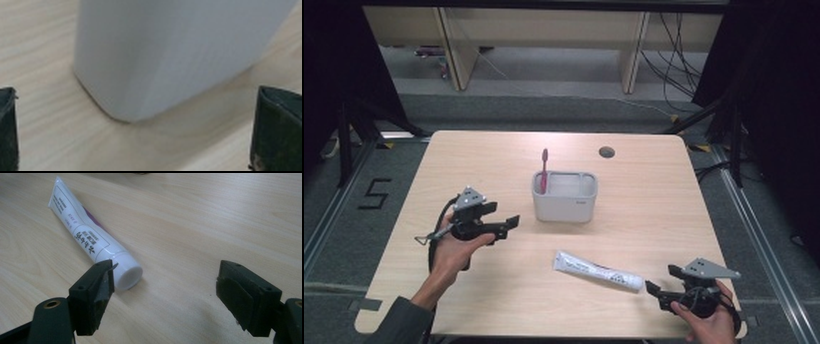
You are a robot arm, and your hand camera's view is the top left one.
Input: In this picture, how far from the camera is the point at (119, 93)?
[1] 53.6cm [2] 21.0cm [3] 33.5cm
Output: 2
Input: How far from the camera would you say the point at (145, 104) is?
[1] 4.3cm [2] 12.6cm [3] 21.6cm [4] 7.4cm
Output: 3
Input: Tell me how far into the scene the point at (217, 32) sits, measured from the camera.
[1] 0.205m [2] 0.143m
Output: 1
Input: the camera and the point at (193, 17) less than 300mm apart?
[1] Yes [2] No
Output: 1
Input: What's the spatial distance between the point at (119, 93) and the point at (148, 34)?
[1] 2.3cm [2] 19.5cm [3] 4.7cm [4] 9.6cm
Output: 3
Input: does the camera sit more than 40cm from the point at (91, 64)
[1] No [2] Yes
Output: 1
